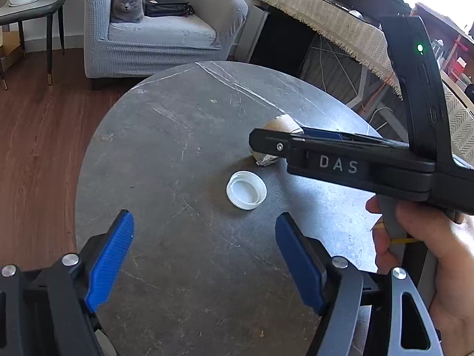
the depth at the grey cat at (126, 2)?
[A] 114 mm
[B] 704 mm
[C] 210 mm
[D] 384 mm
[B] 704 mm
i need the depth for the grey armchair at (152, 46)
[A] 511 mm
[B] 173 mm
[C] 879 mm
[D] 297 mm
[C] 879 mm
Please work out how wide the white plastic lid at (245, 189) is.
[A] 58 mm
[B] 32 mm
[B] 32 mm
